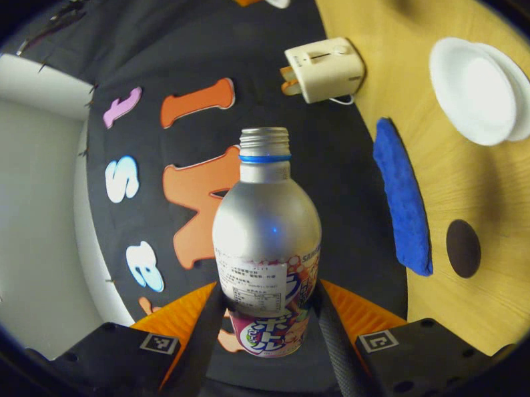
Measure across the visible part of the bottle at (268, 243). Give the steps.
Actual size ≈ 5.7 cm
Edges: (213, 243), (320, 243)
Size in pixels = 320 - 213 = 107 px
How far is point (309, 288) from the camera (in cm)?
11.5
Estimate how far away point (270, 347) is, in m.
0.118
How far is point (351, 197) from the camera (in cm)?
51.7
